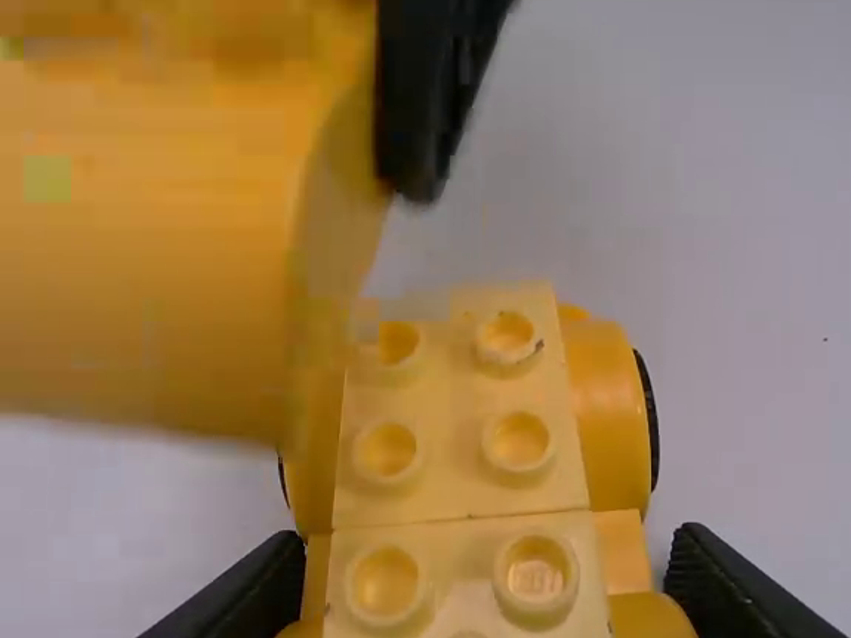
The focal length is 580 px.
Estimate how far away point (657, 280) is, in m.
0.14
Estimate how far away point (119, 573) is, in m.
0.11
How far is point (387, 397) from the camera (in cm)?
7.6
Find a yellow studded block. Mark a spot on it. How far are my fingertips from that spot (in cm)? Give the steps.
Where the fingertips would meet: at (489, 560), depth ≈ 9.5 cm
Yellow studded block: at (459, 610), depth ≈ 6.2 cm
Ahead = object depth - fingertip depth = 6.2 - 9.5 = -3.3 cm
Right of the fingertips ≈ -0.3 cm
Down from the fingertips ≈ -0.7 cm
Distance = sqrt(ahead^2 + right^2 + down^2) = sqrt((-3.3)^2 + (-0.3)^2 + (-0.7)^2) = 3.4 cm
